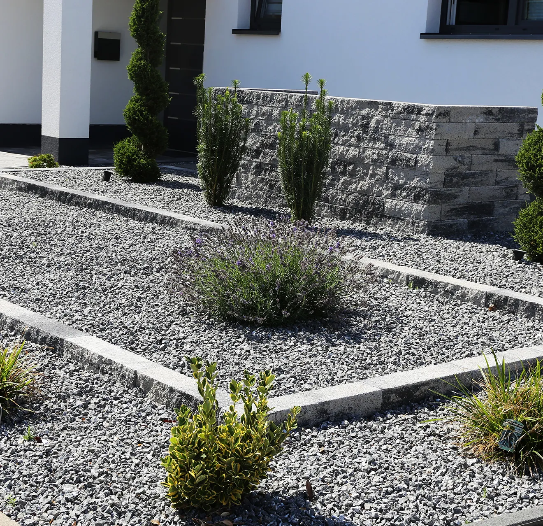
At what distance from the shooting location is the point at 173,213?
7.29 m

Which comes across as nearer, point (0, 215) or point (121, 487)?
point (121, 487)

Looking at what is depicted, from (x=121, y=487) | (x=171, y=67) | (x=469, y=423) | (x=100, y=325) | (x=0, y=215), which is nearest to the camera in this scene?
(x=121, y=487)

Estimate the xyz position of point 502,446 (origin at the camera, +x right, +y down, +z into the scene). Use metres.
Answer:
(0.99, 0.79, 3.02)

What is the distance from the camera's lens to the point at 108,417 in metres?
3.19

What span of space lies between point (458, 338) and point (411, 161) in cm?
278

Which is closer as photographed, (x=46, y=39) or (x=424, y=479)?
(x=424, y=479)

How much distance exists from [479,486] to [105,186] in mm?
6990

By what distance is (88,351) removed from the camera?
145 inches

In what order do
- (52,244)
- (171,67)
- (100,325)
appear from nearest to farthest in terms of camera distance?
1. (100,325)
2. (52,244)
3. (171,67)

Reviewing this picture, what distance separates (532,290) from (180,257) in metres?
2.64

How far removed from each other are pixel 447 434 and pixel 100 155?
36.3 ft

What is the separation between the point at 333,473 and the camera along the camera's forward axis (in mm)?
2816

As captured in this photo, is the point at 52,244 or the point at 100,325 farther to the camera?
the point at 52,244

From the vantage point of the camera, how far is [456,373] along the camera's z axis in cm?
368

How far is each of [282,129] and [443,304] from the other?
2816mm

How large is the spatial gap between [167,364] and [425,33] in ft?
22.1

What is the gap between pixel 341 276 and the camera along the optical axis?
15.3 feet

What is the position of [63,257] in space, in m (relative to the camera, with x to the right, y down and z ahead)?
(-1.71, -0.05, 5.77)

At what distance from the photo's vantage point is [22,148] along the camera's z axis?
45.4 ft

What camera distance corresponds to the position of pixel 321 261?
181 inches

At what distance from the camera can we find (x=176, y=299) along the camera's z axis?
4762 mm

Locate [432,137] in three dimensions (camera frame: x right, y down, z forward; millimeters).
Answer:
(1507, -1173, 6574)
